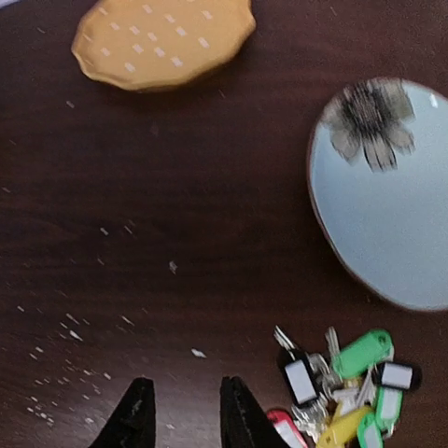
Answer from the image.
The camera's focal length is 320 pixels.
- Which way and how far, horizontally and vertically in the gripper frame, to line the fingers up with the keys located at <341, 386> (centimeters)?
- right: 11.3cm, down: 9.7cm
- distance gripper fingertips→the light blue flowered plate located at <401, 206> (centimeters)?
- about 21.9cm
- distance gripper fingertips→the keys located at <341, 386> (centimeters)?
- about 16.2cm
